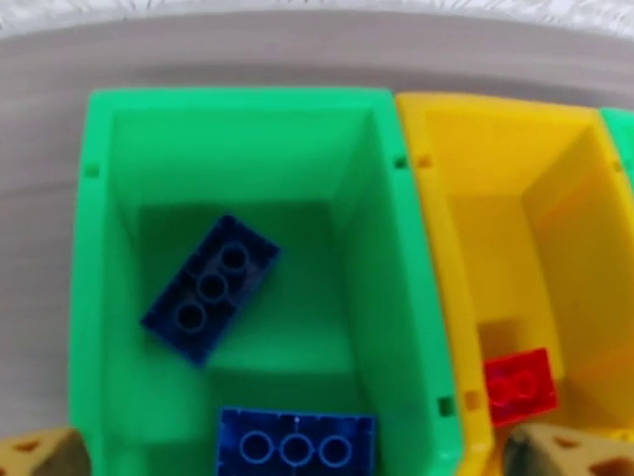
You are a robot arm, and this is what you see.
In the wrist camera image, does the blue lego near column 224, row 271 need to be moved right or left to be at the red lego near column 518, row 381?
right
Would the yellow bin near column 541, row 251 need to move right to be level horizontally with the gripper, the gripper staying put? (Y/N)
N
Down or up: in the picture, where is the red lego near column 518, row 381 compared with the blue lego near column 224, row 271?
down
